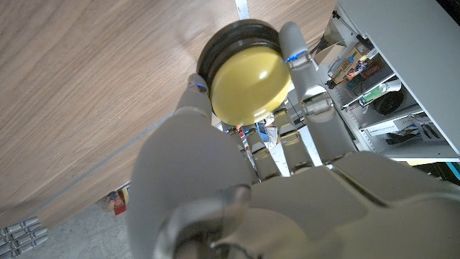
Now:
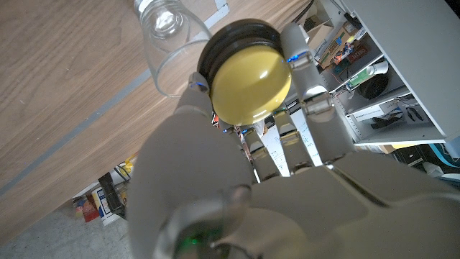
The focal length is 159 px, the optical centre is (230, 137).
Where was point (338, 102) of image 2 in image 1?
[351, 116]
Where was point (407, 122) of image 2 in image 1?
[423, 139]
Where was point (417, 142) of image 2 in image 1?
[433, 159]
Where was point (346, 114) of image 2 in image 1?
[360, 128]
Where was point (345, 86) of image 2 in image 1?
[358, 101]
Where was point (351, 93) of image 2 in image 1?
[365, 108]
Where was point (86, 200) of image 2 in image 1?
[117, 195]
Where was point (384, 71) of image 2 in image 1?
[397, 89]
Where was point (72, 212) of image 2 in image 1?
[105, 205]
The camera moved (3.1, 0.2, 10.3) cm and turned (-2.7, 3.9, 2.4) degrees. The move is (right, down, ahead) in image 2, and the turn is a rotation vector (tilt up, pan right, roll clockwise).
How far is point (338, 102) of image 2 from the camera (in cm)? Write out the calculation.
Match in image 1: (351, 116)
Lens distortion: small
With the camera's turn undone = (351, 116) rotated by (2.7, -3.9, -2.4) degrees = (335, 105)
Disparity in x = 335 − 338 = -3 px, too small to triangulate
Depth by eye ≈ 190.2 cm
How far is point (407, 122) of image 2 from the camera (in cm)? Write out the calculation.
Match in image 1: (423, 139)
Lens distortion: small
With the camera's turn undone = (423, 139) rotated by (2.7, -3.9, -2.4) degrees = (398, 124)
Disparity in x = 398 − 407 = -9 px, too small to triangulate
Depth by eye ≈ 142.7 cm
